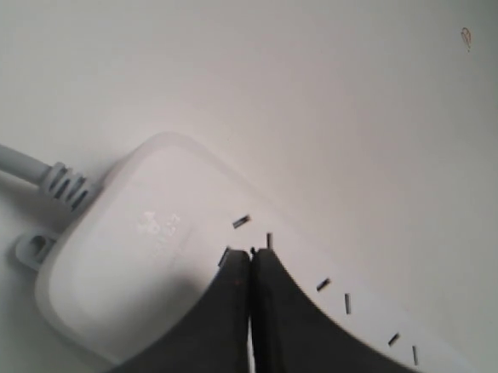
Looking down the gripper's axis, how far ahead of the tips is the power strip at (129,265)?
0.005 meters

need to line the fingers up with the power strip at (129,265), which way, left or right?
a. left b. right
a

